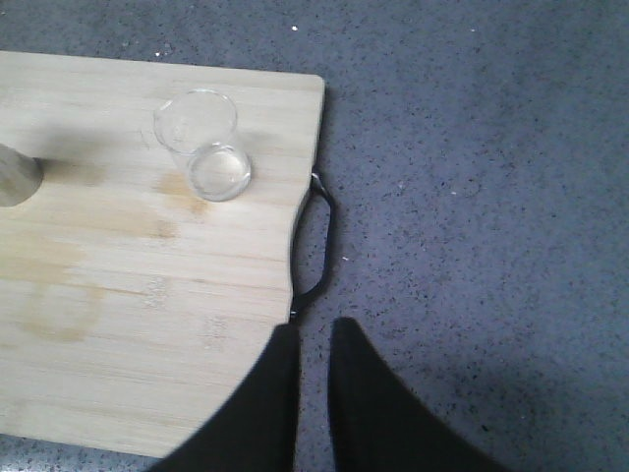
From the camera, the spot at pixel (58,94) is more distant than the spot at pixel (167,336) by nine centimetres.
From the camera, the spot at pixel (1,243) is more distant than the spot at pixel (477,445) by five centimetres.
Measured from the camera, the spot at pixel (32,296) is thirty centimetres away.
The spot at pixel (578,306) and the spot at pixel (1,243) are thirty-eight centimetres apart.
The actual distance between the spot at pixel (167,336) and the spot at pixel (477,445) is close to nineteen centimetres.
In this image, the depth of the spot at pixel (182,202) is roughly thirty-three centimetres.
